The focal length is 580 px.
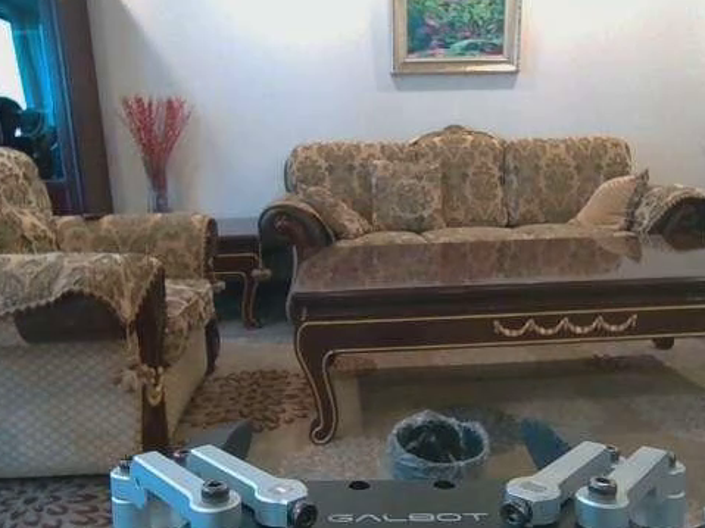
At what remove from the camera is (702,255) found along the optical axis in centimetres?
214.5

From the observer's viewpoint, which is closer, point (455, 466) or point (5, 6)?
point (455, 466)

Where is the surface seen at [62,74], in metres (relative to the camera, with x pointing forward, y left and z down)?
(3.225, 1.581, -1.033)

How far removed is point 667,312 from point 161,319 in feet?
5.114

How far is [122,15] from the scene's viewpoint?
356.4 centimetres

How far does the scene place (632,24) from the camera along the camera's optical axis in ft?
12.078

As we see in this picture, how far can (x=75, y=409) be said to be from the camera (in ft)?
5.151

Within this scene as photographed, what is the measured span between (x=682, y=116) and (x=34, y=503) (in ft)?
13.434

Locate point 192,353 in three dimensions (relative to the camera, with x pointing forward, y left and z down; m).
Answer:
(2.151, 0.597, 0.336)

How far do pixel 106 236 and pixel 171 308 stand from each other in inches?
26.74

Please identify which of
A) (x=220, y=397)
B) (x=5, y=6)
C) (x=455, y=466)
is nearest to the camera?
(x=455, y=466)

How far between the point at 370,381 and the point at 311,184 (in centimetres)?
148.8

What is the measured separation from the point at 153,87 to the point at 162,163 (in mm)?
493

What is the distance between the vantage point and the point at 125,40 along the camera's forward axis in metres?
3.587

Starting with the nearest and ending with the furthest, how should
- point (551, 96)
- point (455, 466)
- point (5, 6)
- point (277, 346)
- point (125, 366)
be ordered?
point (455, 466), point (125, 366), point (277, 346), point (5, 6), point (551, 96)

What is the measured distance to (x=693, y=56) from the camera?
12.233 ft

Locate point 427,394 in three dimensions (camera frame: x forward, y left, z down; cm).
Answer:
(220.3, -28.8, 50.4)

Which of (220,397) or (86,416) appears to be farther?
(220,397)

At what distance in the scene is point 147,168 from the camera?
3548mm

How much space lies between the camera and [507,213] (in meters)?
3.531

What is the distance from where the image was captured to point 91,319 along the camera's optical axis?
1404mm

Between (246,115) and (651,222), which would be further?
(246,115)

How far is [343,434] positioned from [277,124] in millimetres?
2349
